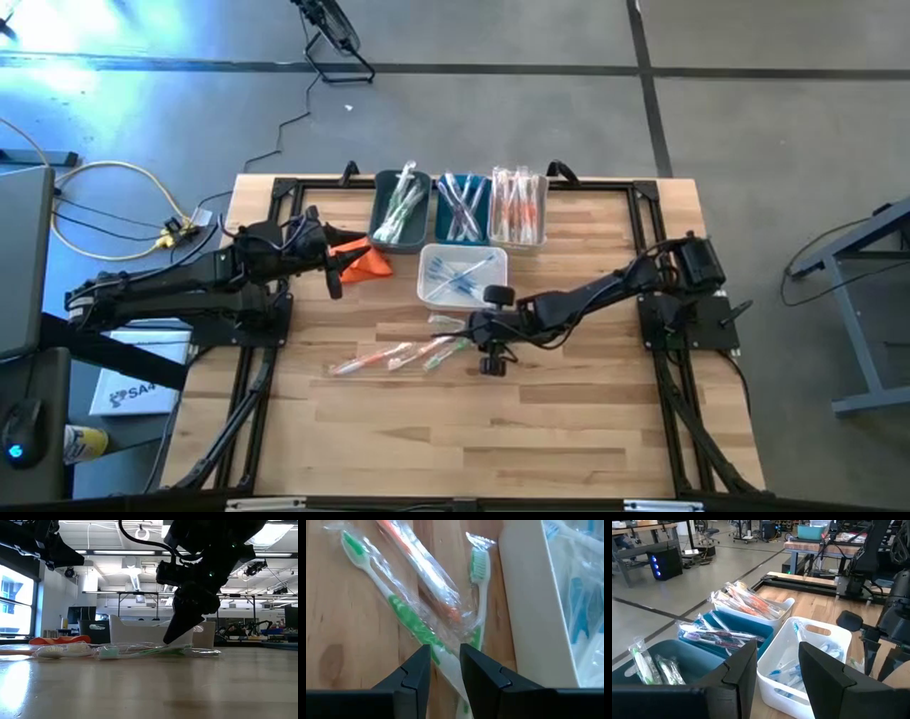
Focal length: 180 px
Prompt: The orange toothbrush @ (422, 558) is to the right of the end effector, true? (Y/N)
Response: N

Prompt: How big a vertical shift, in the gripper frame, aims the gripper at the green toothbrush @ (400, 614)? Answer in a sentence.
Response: Move 1.1 centimetres up.

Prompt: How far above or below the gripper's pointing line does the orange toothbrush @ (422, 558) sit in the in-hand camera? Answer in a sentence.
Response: Move 5.1 centimetres up.

